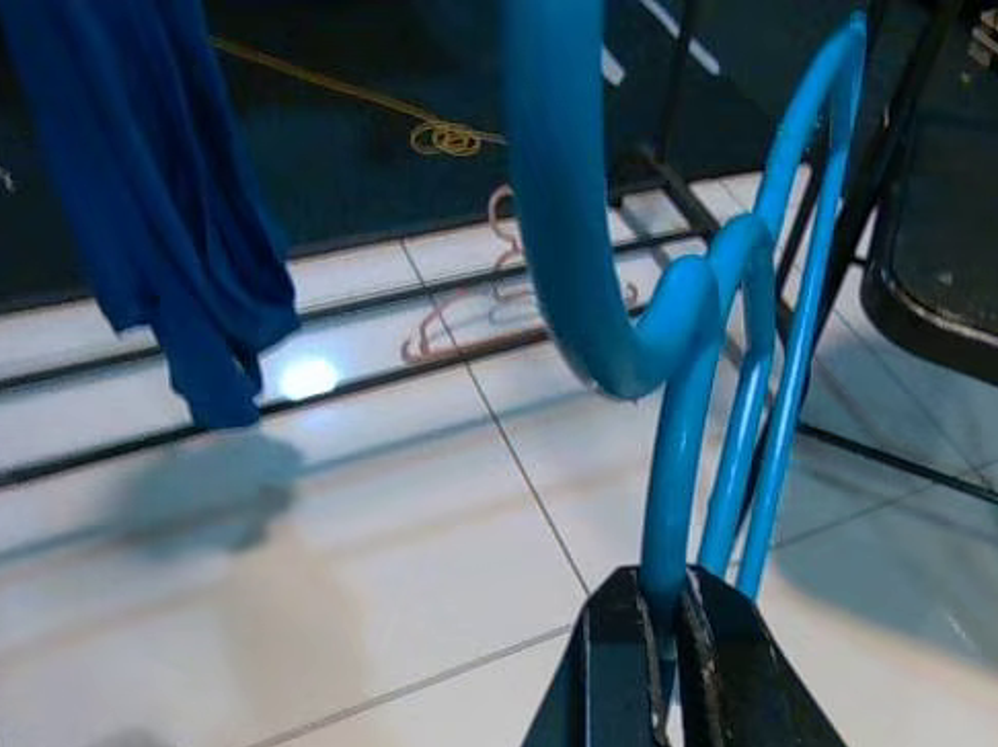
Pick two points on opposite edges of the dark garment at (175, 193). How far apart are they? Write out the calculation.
Real span ~ 12.6 cm
Edge pixels: (74, 228), (247, 169)
Span in the image = sqrt((247 - 74)**2 + (228 - 169)**2) = 183 px
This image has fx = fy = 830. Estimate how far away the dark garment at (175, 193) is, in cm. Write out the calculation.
Distance from the camera = focal length * real span / span in the image = 830 * 12.6 / 183 = 57.1 cm
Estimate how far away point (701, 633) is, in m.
0.09
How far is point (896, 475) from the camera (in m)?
1.06
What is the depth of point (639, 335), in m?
0.07
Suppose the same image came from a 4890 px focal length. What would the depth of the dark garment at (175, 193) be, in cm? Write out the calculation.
Distance from the camera = focal length * real span / span in the image = 4890 * 12.6 / 183 = 336.7 cm
